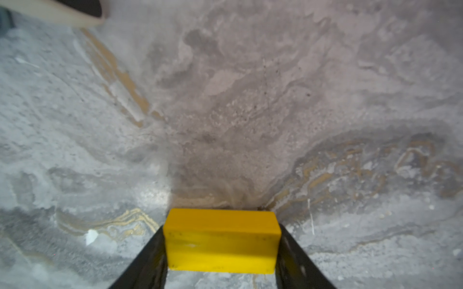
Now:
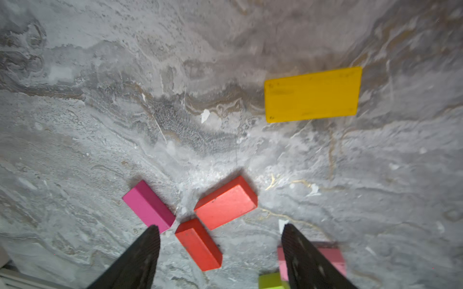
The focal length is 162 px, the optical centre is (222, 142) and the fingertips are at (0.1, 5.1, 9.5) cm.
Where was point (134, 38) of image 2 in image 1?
out of view
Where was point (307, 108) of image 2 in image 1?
[218, 262]
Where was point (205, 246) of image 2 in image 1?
out of view
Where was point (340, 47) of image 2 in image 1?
[260, 180]
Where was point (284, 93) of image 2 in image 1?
[189, 244]
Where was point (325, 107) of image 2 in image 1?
[240, 264]
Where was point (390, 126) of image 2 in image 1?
[312, 257]
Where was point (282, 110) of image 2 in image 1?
[187, 260]
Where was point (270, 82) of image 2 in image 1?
[170, 230]
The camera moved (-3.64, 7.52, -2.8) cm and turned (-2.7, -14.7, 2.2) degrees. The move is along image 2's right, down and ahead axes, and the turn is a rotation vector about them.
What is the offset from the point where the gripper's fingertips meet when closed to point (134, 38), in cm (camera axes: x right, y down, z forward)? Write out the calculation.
Match in image 1: out of view, so can't triangulate
Depth ≈ 13.8 cm
Right of the camera ≈ -7.5 cm
Down from the camera ≈ -8.3 cm
From the fingertips = (right, down, depth) - fingertips = (-7.5, -8.3, 13.8) - (0.1, 5.1, 9.5) = (-7.6, -13.4, 4.3) cm
Is that point where the fingertips would close? no
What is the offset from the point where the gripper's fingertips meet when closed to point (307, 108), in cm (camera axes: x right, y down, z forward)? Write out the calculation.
Match in image 1: (218, 262)
Lens distortion: small
With the camera's turn undone = (218, 262) rotated by (2.7, 14.7, -2.2) degrees = (264, 253)
Parallax in y = 253 - 108 = 145 px
Pixels from centre = 253 - 142 = 111 px
Depth = (focal length × move down - pixels from centre × move ahead) / parallax = (162 × 7.52 - 111 × (-2.8)) / 145 = (1218.24 - (-310.8)) / 145 = 1529.04 / 145 = 10.5 cm
Right of the camera = (x - centre x) × depth / focal length = (307 - 222) × 10.5 / 162 = 5.5 cm
Down from the camera = (y - centre y) × depth / focal length = (108 - 142) × 10.5 / 162 = -2.2 cm
From the fingertips = (right, down, depth) - fingertips = (5.5, -2.2, 10.5) - (0.1, 5.1, 9.5) = (5.4, -7.3, 1.0) cm
Is that point where the fingertips would close? no
